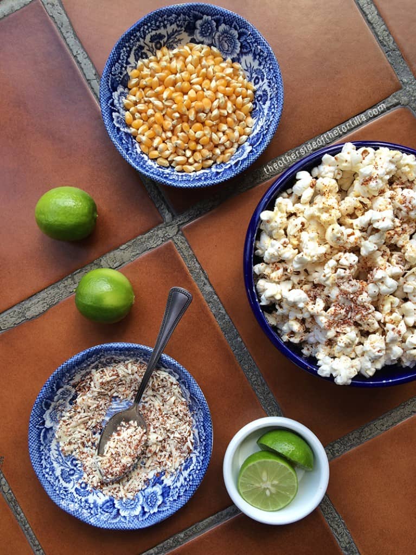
From end to end, how long is the metal spoon? 5.9 in
Compared to 2 in, is the small white ceramic bowl at (305, 478) wider? yes
How wide is the lime wedge at (267, 481) where the fingers would close on it? 1.9 in
Can I get the width of the blue and white floral plate at (70, 469)? 5.9 in
